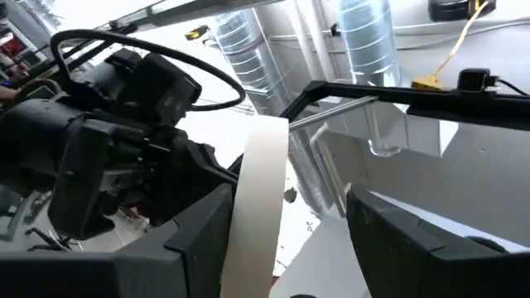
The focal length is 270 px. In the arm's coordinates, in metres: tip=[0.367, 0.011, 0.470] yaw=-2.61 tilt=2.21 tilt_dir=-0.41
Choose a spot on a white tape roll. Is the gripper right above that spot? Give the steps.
White tape roll: pixel (252, 206)
Spot straight below the gripper: (264, 232)
Error right in the picture ≈ -0.009 m
Error up in the picture ≈ -0.005 m (measured parallel to the ground, though from here the point appears above the landing spot)
Picture right, in the arm's axes = (cos(yaw), sin(yaw)) = (cos(-2.61), sin(-2.61)) = (-0.862, -0.507)
Picture up, in the arm's axes = (-sin(yaw), cos(yaw)) = (0.507, -0.862)
Move = error right * picture right + error up * picture up = -0.009 * (-0.862, -0.507) + (-0.005) * (0.507, -0.862) = (0.005, 0.009) m
Goal = tip + move = (0.367, 0.011) + (0.005, 0.009) = (0.372, 0.020) m
Distance to move = sqrt(0.005^2 + 0.009^2) = 0.010 m
Lined up (within 0.02 m)? 0.010 < 0.02, so yes
